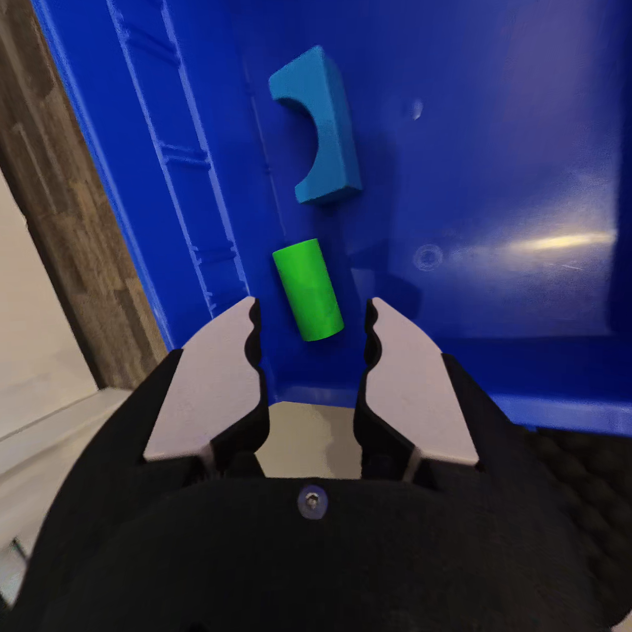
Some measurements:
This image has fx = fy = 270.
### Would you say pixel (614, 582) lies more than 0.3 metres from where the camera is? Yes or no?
no

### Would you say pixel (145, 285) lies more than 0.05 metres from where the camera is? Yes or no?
yes

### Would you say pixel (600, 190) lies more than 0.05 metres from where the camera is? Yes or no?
yes

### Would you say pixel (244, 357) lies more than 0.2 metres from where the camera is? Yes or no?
no

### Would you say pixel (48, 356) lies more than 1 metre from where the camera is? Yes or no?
yes

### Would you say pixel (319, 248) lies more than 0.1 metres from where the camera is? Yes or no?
yes

